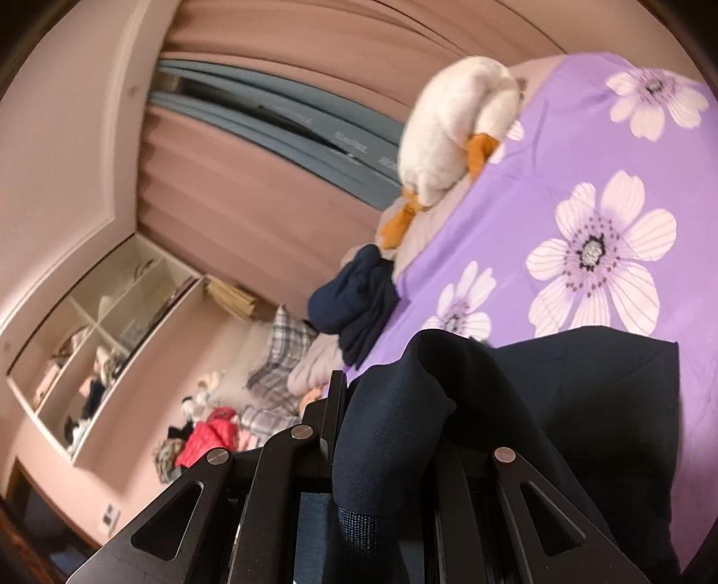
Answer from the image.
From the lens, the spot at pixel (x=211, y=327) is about 72.8 in away.
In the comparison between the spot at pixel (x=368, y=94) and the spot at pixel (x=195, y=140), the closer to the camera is the spot at pixel (x=368, y=94).
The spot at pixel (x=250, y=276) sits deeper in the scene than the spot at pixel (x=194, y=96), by 30.0 in.
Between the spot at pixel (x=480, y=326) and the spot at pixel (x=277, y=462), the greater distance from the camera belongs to the spot at pixel (x=480, y=326).
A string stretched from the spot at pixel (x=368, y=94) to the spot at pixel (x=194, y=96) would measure 42.1 in.
